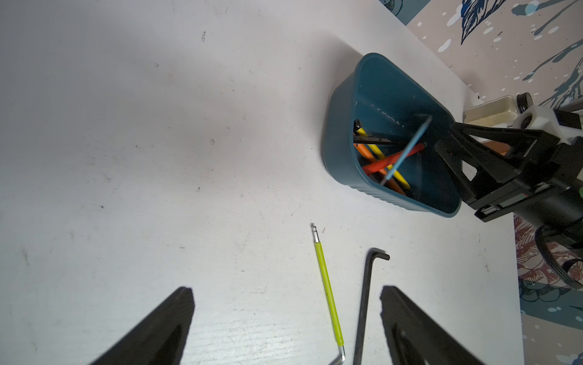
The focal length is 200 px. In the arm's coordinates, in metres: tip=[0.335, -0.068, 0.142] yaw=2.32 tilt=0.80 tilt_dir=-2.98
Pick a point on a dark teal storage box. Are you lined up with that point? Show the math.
Dark teal storage box: pixel (379, 96)
Spot straight below the gripper: (224, 252)
Error right in the image ~ 0.213 m
Error up in the image ~ 0.199 m
Image right, in the arm's axes = (cos(yaw), sin(yaw)) = (cos(2.32), sin(2.32)) = (-0.681, 0.732)
Image up, in the arm's axes = (-sin(yaw), cos(yaw)) = (-0.732, -0.681)
Move = error right * image right + error up * image up = 0.213 * (-0.681, 0.732) + 0.199 * (-0.732, -0.681) = (-0.291, 0.020) m
New position = tip + move = (0.335, -0.068) + (-0.291, 0.020) = (0.044, -0.048) m
Length of the move = sqrt((-0.291)**2 + 0.020**2) = 0.292 m
Lined up (within 0.02 m)? 0.292 >= 0.02, so no
